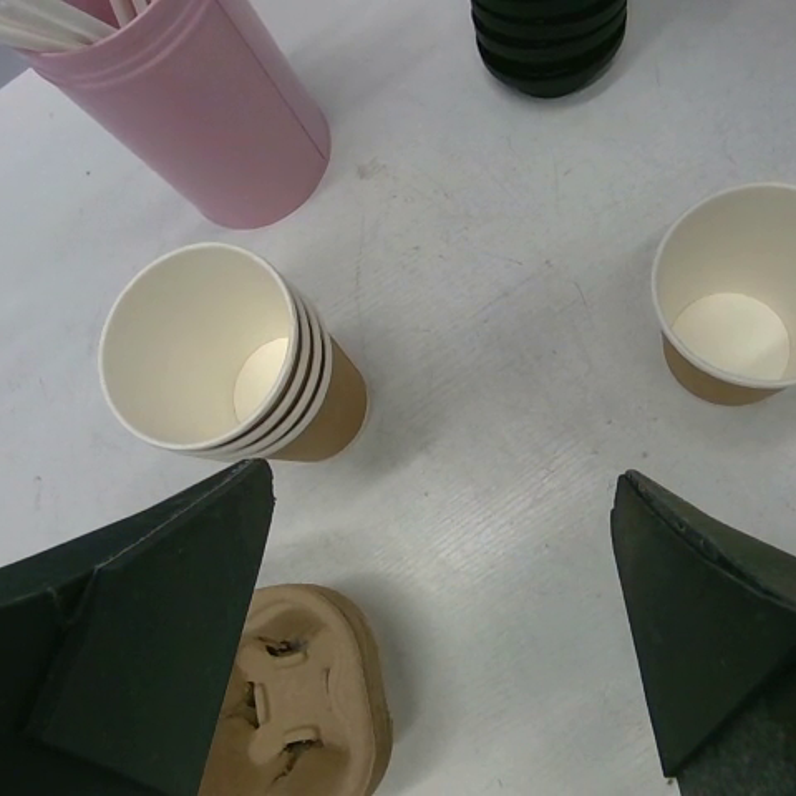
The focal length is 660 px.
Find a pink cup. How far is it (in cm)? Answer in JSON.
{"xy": [193, 83], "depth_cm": 30.9}
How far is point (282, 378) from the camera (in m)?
0.25
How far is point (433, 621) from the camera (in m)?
0.34
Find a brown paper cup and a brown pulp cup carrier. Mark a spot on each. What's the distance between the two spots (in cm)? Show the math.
Brown paper cup: pixel (337, 423), depth ≈ 32.9 cm
Brown pulp cup carrier: pixel (304, 725), depth ≈ 31.9 cm
Gap across the image ≈ 14.9 cm
Depth gap = 32.9 − 31.9 = 1.0 cm
Straight-line distance = √(gap across the image² + depth gap²) = √(14.9² + 1.0²) = 14.9 cm
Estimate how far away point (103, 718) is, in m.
0.08
